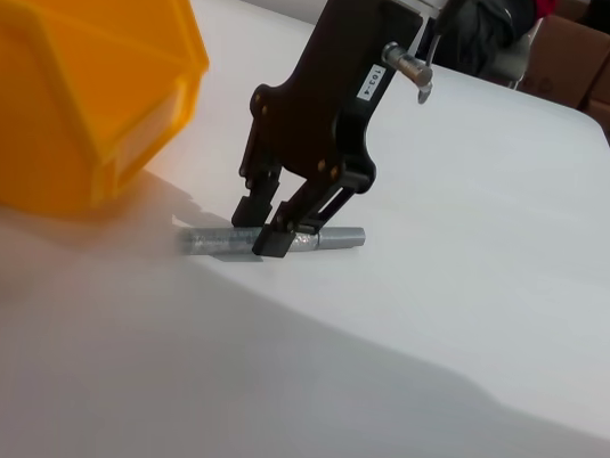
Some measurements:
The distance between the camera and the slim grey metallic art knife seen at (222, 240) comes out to 15.1 in.
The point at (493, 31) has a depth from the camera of 67.5 in.
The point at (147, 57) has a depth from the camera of 16.7 in.
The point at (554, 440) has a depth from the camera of 13.3 in.
